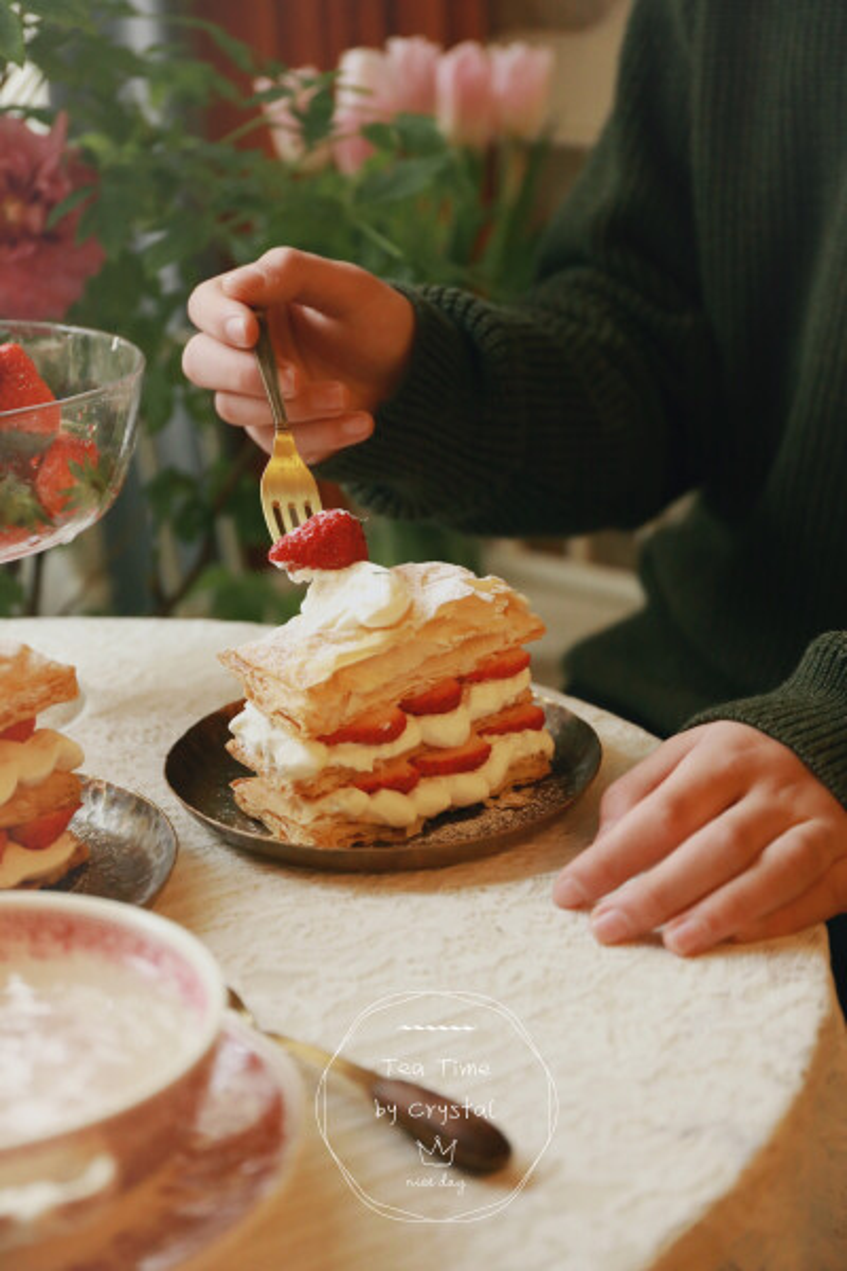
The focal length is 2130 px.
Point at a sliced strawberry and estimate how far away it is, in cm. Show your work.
Location: (322, 543)
Endpoints: (267, 556), (363, 534)
Span in pixels = √((363 - 267)² + (556 - 534)²) = 98 px
Physical span ≈ 3.8 cm
Depth = focal length × physical span / span in pixels = 2130 × 3.8 / 98 = 82.6 cm
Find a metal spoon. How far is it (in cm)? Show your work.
Location: (409, 1104)
Endpoints: (229, 1003), (507, 1159)
Span in pixels = √((507 - 229)² + (1159 - 1003)²) = 319 px
Physical span ≈ 9.7 cm
Depth = focal length × physical span / span in pixels = 2130 × 9.7 / 319 = 64.8 cm
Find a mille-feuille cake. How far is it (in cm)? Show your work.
Location: (382, 693)
Endpoints: (238, 795), (521, 600)
Span in pixels = √((521 - 238)² + (795 - 600)²) = 344 px
Physical span ≈ 13.2 cm
Depth = focal length × physical span / span in pixels = 2130 × 13.2 / 344 = 81.7 cm
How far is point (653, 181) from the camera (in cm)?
114.9
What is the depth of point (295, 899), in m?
0.772
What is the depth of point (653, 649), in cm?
114.8
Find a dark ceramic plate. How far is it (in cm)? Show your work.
Location: (424, 848)
Endpoints: (183, 801), (585, 789)
Span in pixels = √((585 - 183)² + (801 - 789)²) = 402 px
Physical span ≈ 15.8 cm
Depth = focal length × physical span / span in pixels = 2130 × 15.8 / 402 = 83.7 cm
